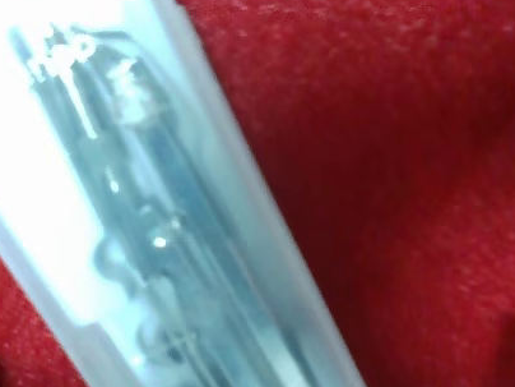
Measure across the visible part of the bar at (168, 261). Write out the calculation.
True size ≈ 3.8 cm
Edges: (45, 321), (277, 208)
Apparent size = √((277 - 45)² + (321 - 208)²) = 258 px
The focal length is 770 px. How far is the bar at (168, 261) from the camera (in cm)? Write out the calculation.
Depth = focal length × true size / apparent size = 770 × 3.8 / 258 = 11.3 cm
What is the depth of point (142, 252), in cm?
10.7
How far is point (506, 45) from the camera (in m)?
0.117
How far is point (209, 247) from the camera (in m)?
0.109
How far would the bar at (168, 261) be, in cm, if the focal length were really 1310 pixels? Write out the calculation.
Depth = focal length × true size / apparent size = 1310 × 3.8 / 258 = 19.3 cm
